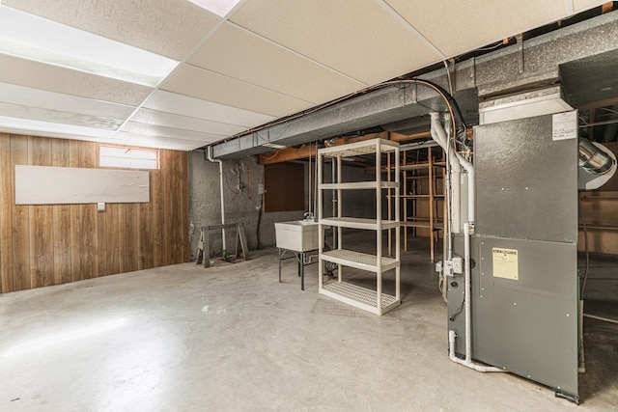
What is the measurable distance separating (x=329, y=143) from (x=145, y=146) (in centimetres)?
318

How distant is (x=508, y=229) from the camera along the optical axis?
1.77 meters

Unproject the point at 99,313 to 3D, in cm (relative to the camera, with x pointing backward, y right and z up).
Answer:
(-293, -228, -117)

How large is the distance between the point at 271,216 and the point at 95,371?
4897 mm

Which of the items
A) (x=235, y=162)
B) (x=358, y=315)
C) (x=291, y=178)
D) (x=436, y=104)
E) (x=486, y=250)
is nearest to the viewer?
(x=486, y=250)

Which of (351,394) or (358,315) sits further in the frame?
(358,315)

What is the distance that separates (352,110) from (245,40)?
137 cm

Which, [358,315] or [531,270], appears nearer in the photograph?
[531,270]

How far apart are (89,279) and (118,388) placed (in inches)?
129

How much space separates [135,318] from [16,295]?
221 cm

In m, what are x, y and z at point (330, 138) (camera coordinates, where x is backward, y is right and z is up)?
(-4.12, 0.33, 1.04)

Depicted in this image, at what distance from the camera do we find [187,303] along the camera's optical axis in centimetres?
314

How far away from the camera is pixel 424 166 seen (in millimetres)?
5383

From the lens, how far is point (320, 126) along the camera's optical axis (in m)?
3.07

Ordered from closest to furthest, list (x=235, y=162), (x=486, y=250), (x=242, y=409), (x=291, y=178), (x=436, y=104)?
(x=242, y=409) < (x=486, y=250) < (x=436, y=104) < (x=235, y=162) < (x=291, y=178)

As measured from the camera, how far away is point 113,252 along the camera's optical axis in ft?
14.5

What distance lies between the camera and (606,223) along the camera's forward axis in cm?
498

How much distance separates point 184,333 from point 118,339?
0.56m

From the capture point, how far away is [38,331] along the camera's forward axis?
99.9 inches

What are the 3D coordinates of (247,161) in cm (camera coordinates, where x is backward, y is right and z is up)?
(-607, -139, 100)

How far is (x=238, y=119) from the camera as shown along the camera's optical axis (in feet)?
10.6

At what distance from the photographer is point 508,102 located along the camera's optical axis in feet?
5.87

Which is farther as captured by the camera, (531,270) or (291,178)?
(291,178)
